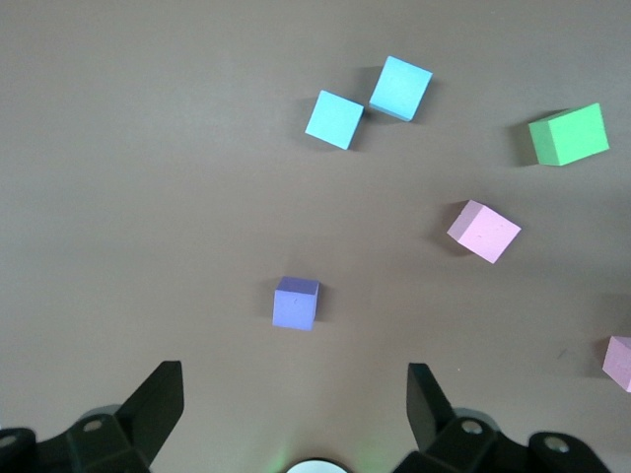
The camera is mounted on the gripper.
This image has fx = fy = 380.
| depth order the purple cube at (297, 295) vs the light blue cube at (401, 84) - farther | purple cube |
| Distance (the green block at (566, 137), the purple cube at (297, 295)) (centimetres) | 41.4 |
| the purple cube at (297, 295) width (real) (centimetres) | 6.2 |
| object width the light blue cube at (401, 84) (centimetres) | 5.9 |
